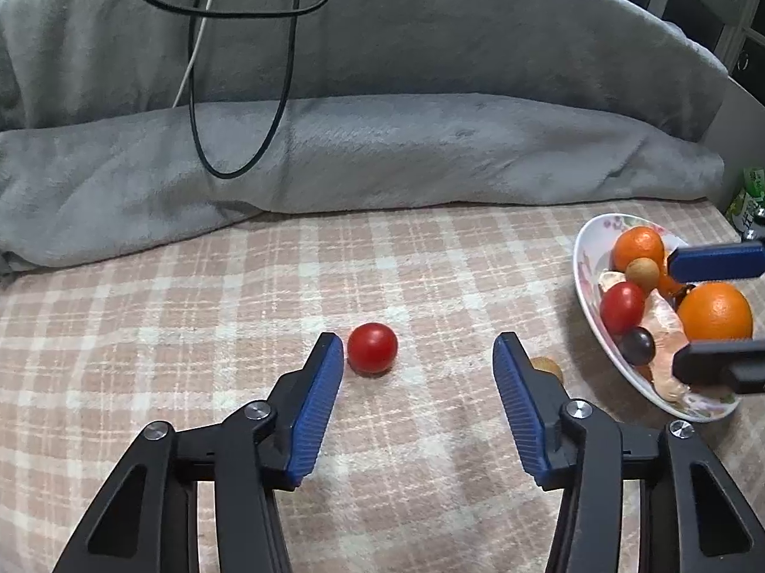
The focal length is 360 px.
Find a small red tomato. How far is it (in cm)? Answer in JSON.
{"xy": [371, 343], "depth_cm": 16.9}
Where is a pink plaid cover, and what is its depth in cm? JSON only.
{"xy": [417, 515], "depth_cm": 13.0}
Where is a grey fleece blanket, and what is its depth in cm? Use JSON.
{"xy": [407, 29], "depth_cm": 22.2}
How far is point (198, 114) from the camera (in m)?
0.198
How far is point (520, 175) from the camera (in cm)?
28.8
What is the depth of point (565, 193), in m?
0.311
